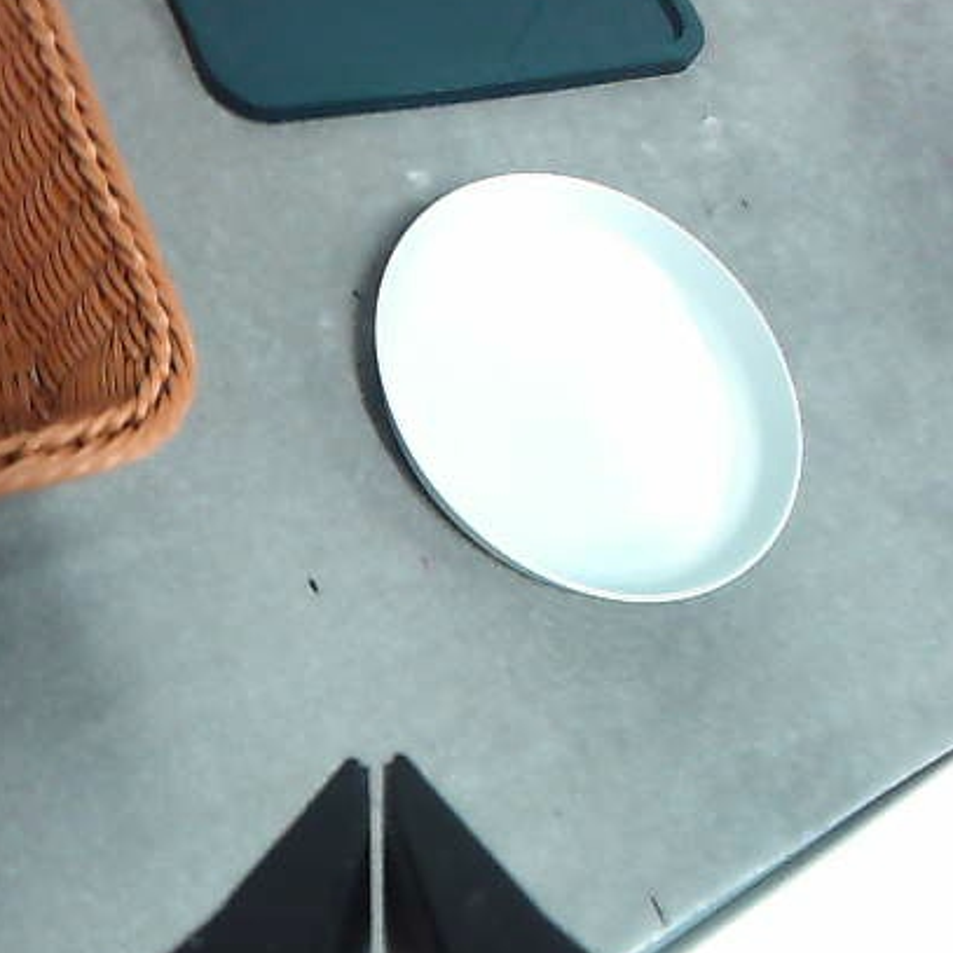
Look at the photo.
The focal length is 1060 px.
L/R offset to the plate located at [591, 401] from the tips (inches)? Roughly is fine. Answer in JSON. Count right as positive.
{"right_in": 3}
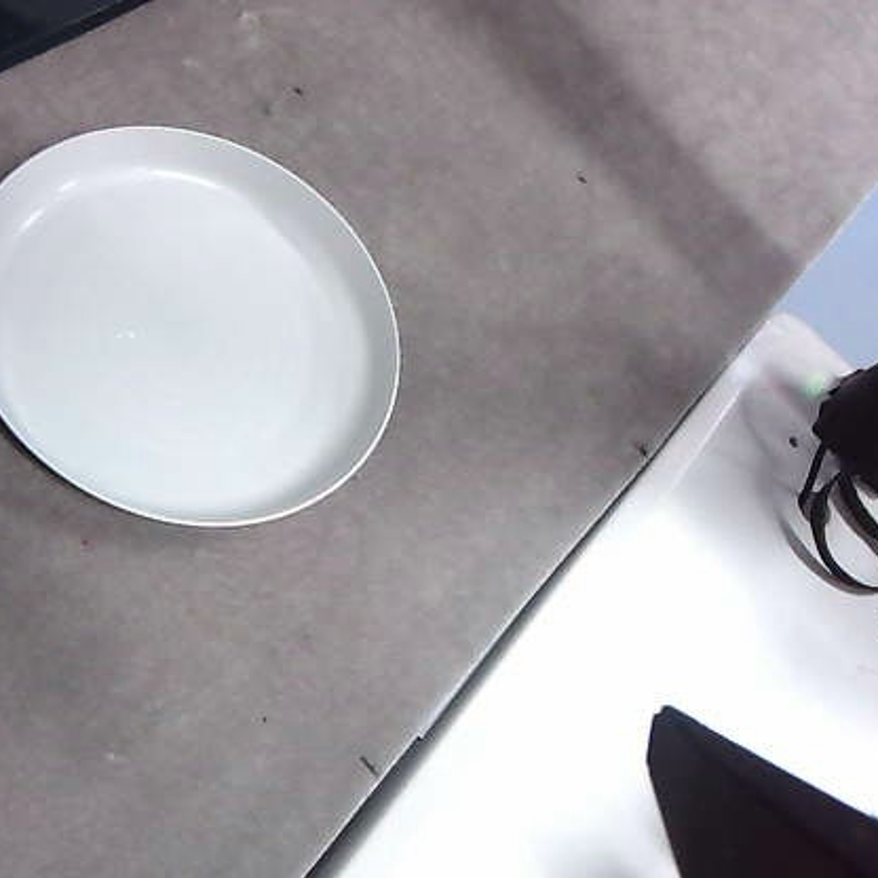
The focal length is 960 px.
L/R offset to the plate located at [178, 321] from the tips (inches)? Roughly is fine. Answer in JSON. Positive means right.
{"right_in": -2}
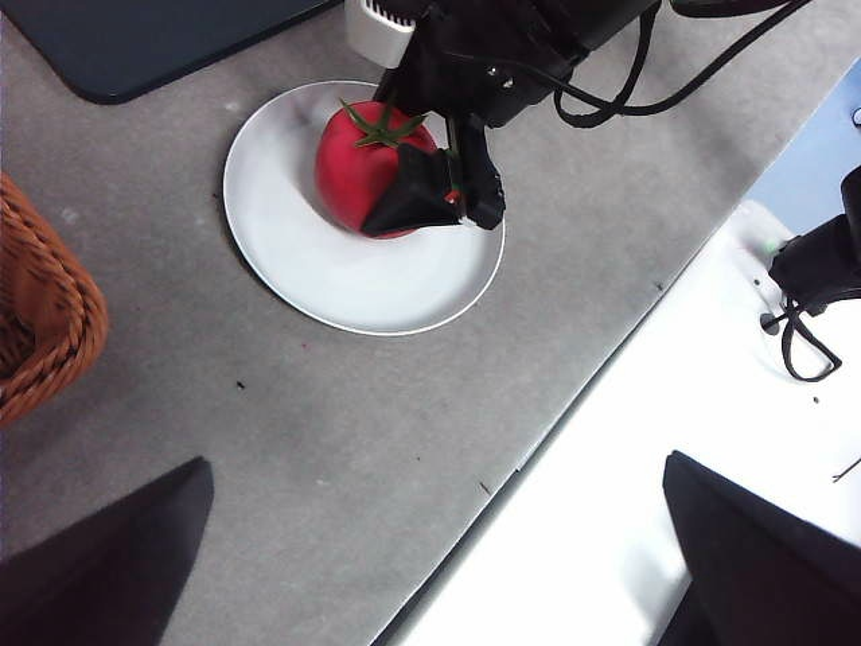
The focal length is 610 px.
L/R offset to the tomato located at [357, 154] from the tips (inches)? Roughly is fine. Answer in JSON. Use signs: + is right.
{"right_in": -2}
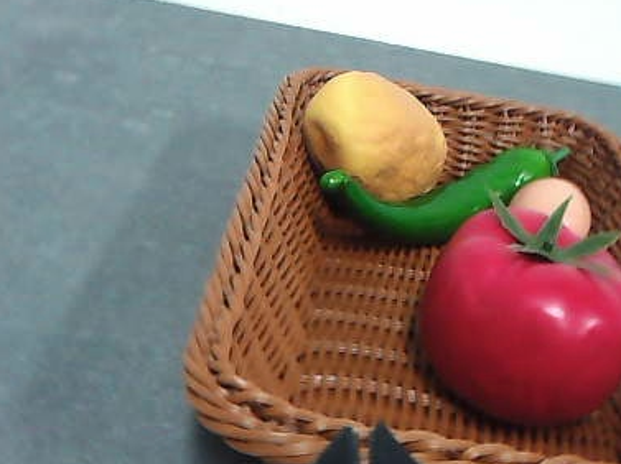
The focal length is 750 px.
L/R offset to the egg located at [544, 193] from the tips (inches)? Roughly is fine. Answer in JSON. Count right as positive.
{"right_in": 4}
